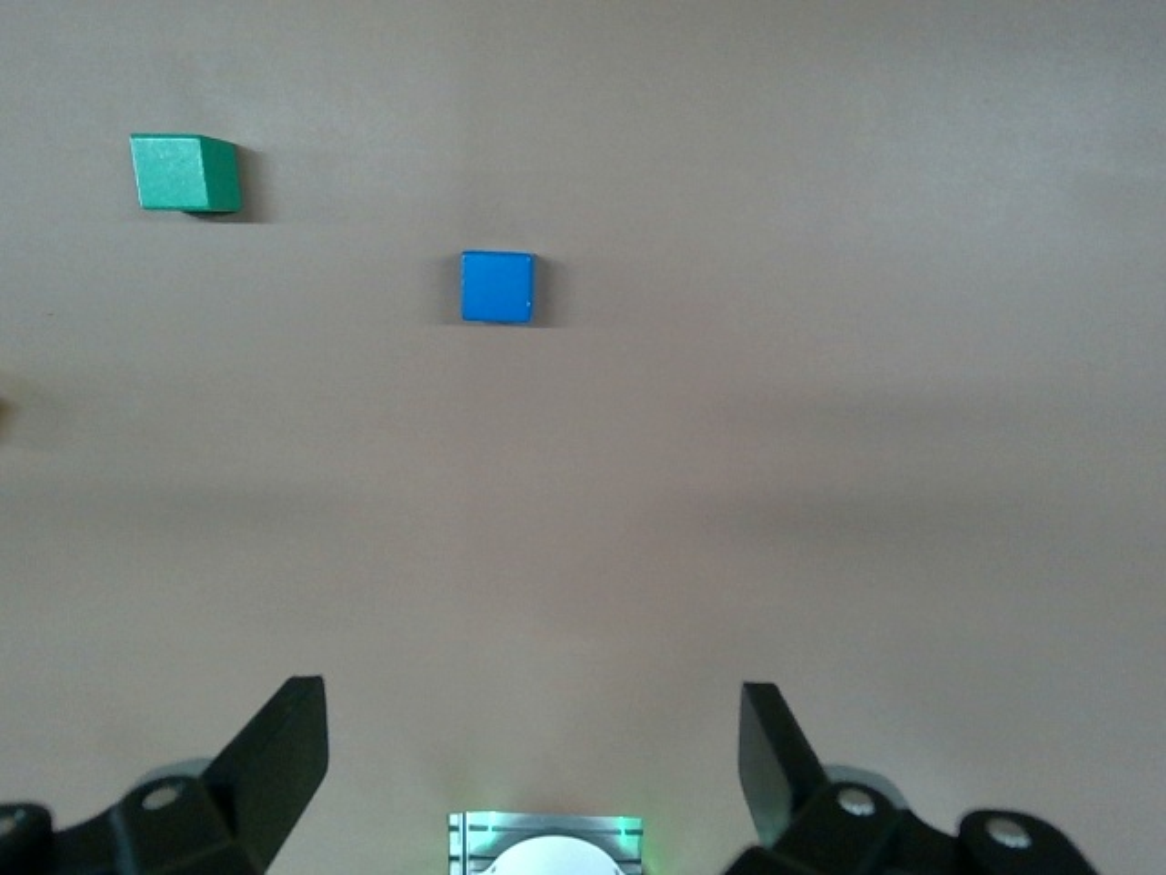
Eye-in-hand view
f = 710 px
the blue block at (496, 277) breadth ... 5 cm
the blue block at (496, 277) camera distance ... 51 cm
